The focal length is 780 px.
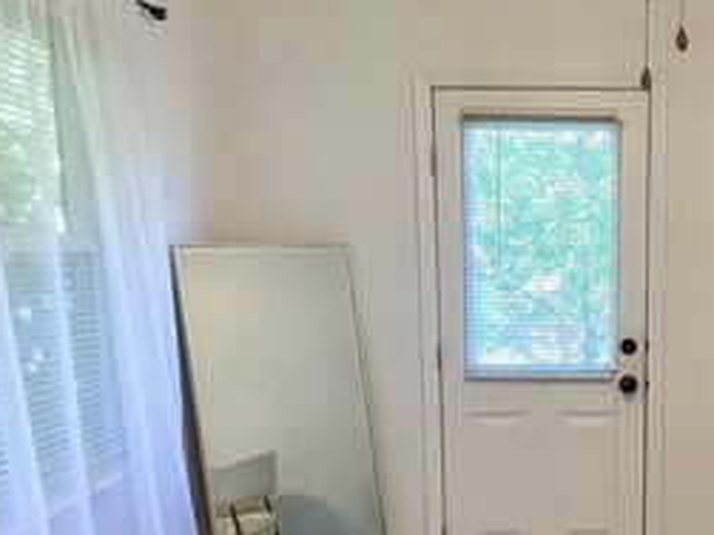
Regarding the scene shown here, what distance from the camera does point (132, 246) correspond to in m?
2.30

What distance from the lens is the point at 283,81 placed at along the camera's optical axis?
314 centimetres

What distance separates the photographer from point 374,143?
10.1 feet

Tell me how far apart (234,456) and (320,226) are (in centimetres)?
91

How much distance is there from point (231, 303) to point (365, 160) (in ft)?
2.41

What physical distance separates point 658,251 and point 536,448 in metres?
0.90

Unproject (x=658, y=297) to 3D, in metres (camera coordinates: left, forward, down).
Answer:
(-1.13, 2.79, 0.10)

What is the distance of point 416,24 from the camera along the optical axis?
3016 mm

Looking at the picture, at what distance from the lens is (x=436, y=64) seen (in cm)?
299

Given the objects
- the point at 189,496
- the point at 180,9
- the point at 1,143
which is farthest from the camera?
the point at 180,9

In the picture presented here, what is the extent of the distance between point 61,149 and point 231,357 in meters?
0.89

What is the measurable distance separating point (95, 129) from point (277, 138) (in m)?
1.03

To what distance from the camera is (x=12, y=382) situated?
5.85 feet

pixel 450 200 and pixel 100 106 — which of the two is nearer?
pixel 100 106

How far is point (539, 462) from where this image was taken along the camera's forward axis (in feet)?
9.62

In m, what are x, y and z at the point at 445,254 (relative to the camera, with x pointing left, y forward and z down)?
(-0.35, 2.99, -0.05)

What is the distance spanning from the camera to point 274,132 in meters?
3.15

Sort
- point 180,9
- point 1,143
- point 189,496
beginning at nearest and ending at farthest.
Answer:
1. point 1,143
2. point 189,496
3. point 180,9

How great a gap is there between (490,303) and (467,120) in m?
0.68

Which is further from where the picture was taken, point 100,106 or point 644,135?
point 644,135

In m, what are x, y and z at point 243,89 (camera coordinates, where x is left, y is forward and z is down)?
(0.37, 3.18, -0.64)

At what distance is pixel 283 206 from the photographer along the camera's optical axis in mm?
3143

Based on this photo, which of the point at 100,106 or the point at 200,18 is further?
the point at 200,18
